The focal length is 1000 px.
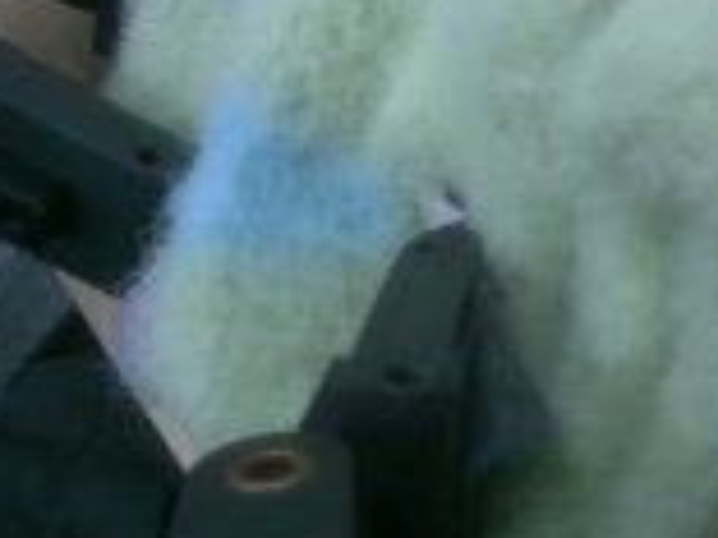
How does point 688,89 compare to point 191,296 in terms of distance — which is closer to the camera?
point 688,89

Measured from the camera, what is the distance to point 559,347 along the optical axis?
0.09 metres

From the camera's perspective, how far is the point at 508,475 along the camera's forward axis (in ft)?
0.28

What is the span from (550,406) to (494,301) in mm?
11

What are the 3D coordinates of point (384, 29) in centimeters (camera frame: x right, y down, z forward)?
(0.3, -2.5, 10.6)

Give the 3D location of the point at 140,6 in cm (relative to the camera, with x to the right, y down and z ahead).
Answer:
(-3.1, -3.8, 15.3)

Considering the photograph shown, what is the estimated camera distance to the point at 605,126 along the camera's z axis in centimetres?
8.2

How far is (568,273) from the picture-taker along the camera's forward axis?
0.09 metres

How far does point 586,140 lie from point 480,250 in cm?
1.5

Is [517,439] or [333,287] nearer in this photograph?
[517,439]

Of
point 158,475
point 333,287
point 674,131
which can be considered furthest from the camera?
point 158,475

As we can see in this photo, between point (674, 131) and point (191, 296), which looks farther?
point (191, 296)

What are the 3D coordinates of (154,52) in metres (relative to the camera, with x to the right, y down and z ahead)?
(-0.028, -0.031, 0.153)

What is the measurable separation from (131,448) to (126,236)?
19.2 centimetres

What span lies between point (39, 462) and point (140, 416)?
0.04 meters

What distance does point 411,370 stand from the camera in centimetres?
7.4

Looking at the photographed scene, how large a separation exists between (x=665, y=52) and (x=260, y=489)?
0.05 m

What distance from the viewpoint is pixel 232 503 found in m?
0.07

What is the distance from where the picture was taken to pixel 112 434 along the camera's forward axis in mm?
304

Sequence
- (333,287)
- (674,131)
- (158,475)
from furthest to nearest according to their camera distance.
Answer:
(158,475) → (333,287) → (674,131)

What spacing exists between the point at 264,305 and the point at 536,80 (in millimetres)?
36

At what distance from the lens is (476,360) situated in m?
0.08

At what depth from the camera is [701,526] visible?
0.259 ft
